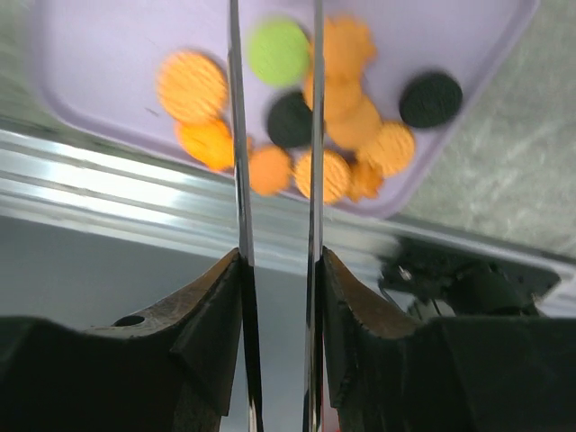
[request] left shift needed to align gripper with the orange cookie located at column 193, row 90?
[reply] Yes
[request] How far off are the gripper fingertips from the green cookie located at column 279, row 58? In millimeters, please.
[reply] Approximately 159 mm
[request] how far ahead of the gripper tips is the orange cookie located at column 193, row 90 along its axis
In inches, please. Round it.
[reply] Approximately 6 in
